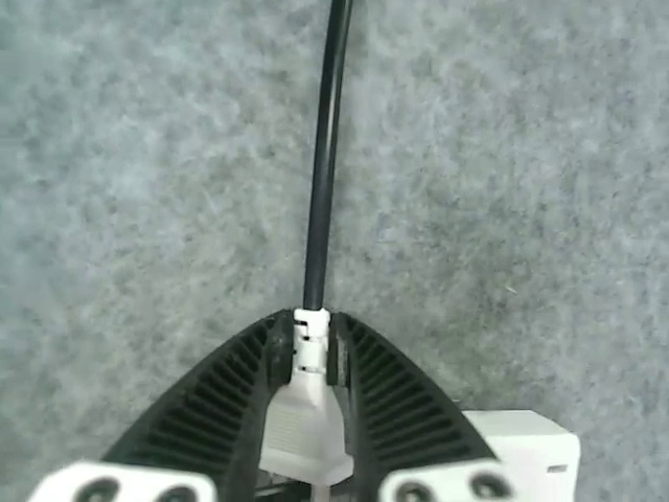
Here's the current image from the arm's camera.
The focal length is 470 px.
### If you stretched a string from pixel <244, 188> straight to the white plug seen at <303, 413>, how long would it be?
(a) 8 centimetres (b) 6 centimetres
b

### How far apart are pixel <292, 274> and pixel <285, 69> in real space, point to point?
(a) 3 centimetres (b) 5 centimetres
b

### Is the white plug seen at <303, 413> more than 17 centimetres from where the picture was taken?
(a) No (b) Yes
a

